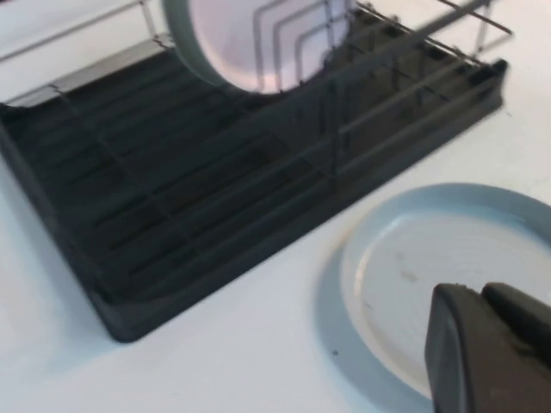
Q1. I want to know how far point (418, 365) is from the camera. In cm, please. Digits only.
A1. 33.2

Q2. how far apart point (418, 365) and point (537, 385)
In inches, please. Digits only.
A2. 10.5

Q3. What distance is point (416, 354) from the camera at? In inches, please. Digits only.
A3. 13.3

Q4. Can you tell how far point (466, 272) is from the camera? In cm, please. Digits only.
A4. 37.1

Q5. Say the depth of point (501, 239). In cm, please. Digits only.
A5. 38.2

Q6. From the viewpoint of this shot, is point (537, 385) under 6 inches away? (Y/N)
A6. Y

